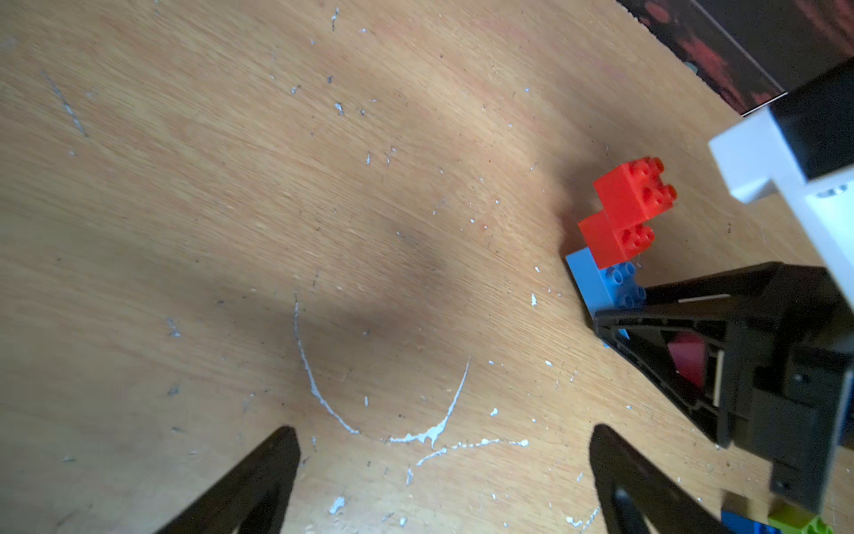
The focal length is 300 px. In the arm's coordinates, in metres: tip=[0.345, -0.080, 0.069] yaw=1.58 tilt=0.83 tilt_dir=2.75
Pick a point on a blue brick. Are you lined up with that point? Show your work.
Blue brick: at (609, 290)
Spot straight below the gripper: (386, 410)
Gap right in the image ≈ 0.133 m
Gap up in the image ≈ 0.064 m
Image right, in the arm's axes = (cos(yaw), sin(yaw)) = (cos(1.58), sin(1.58)) = (-0.009, 1.000)
Image up, in the arm's axes = (-sin(yaw), cos(yaw)) = (-1.000, -0.009)
Move = gap right × image right + gap up × image up = 0.133 × (-0.009, 1.000) + 0.064 × (-1.000, -0.009) = (-0.065, 0.132) m
Target = tip + move = (0.345, -0.080) + (-0.065, 0.132) = (0.280, 0.052) m
Distance to move = √((-0.065)² + 0.132²) = 0.147 m
Lined up (within 0.02 m)? 0.147 ≥ 0.02, so no
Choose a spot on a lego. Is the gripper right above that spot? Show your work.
Lego: at (636, 197)
Spot straight below the gripper: (386, 410)
Gap right in the image ≈ 0.114 m
Gap up in the image ≈ 0.102 m
Image right, in the arm's axes = (cos(yaw), sin(yaw)) = (cos(1.58), sin(1.58)) = (-0.009, 1.000)
Image up, in the arm's axes = (-sin(yaw), cos(yaw)) = (-1.000, -0.009)
Move = gap right × image right + gap up × image up = 0.114 × (-0.009, 1.000) + 0.102 × (-1.000, -0.009) = (-0.103, 0.113) m
Target = tip + move = (0.345, -0.080) + (-0.103, 0.113) = (0.242, 0.033) m
Distance to move = √((-0.103)² + 0.113²) = 0.153 m
Lined up (within 0.02 m)? 0.153 ≥ 0.02, so no
